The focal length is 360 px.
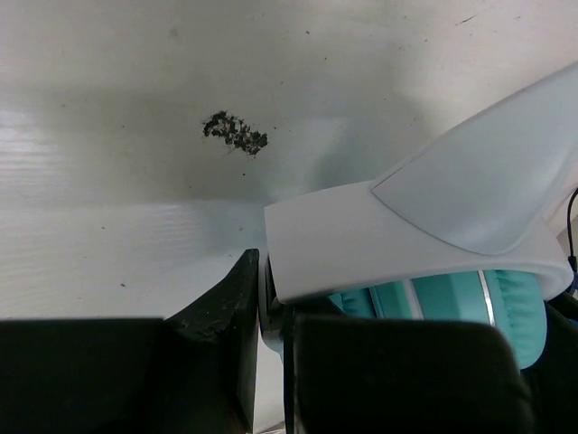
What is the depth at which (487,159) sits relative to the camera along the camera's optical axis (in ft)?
0.26

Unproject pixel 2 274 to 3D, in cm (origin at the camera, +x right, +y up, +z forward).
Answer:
(-10.3, -1.9, 12.6)

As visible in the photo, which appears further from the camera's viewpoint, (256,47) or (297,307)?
(256,47)

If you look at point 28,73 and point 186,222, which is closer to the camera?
point 28,73

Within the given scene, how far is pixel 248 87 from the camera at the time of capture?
127 mm

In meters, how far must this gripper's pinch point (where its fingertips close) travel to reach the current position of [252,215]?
0.03

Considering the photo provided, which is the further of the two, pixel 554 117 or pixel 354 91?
pixel 354 91

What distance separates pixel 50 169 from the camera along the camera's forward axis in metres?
0.11

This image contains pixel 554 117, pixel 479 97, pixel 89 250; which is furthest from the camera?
pixel 479 97

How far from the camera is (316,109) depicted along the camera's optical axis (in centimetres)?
14.8

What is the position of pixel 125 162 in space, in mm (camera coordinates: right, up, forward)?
(-57, 20, 122)

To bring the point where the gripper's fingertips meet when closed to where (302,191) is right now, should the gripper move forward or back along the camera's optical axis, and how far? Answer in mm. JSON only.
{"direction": "forward", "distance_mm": 28}

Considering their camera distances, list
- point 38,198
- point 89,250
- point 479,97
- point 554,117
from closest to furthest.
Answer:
1. point 554,117
2. point 38,198
3. point 89,250
4. point 479,97

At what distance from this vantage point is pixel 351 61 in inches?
5.55

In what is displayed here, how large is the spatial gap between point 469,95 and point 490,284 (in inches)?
5.45

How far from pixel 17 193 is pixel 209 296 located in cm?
7.1

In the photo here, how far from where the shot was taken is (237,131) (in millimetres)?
136

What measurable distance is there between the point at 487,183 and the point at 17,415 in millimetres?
89

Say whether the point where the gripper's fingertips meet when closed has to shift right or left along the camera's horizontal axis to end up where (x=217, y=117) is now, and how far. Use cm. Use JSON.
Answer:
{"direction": "left", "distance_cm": 2.0}

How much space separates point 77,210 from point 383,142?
14.2cm

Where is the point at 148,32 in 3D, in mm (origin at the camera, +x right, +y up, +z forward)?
(-40, 53, 100)

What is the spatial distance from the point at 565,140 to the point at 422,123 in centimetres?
12.0

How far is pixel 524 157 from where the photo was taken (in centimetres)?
7.7

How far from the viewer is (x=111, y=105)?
0.11m

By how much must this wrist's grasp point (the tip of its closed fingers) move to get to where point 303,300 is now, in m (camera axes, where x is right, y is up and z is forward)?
(0.010, -0.004, -0.057)

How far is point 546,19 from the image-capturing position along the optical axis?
0.602 ft
